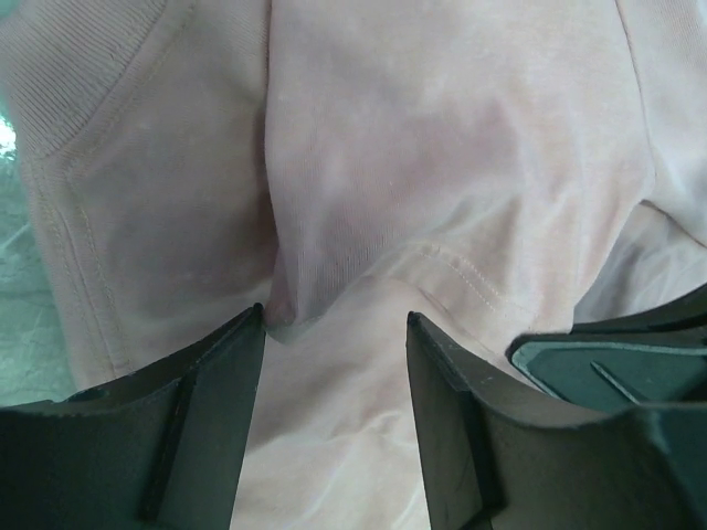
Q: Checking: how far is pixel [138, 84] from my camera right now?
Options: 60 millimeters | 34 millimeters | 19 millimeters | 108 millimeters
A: 108 millimeters
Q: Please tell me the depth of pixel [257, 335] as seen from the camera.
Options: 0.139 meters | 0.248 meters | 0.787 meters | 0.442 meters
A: 0.139 meters
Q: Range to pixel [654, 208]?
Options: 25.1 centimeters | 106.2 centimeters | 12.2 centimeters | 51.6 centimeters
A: 25.1 centimeters
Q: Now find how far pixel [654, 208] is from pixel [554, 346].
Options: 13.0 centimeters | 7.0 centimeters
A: 13.0 centimeters
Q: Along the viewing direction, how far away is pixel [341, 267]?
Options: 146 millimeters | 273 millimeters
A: 146 millimeters
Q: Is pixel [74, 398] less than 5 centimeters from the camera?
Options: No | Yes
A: No
